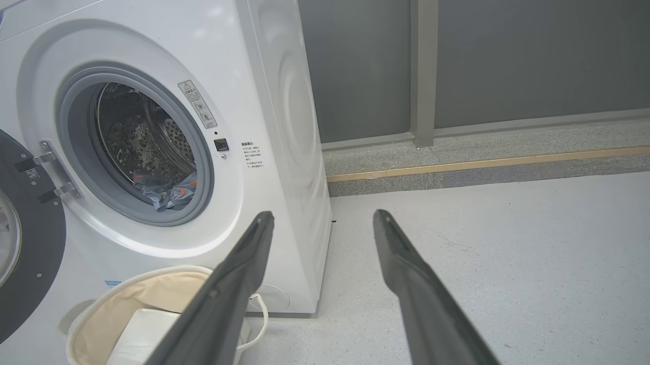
Which of the two, the spot at pixel (250,244) or the spot at pixel (325,85), is further from the camera?
Answer: The spot at pixel (325,85).
Report the depth value at the spot at pixel (509,73). (in centimeters)
Answer: 113.6 centimeters.
Can you estimate how far the spot at pixel (206,129) is from the spot at pixel (300,250) in centimeters?
Answer: 30.7 centimeters.
What distance is the spot at pixel (456,146) from the camera at in centimeters?
Answer: 120.8 centimeters.
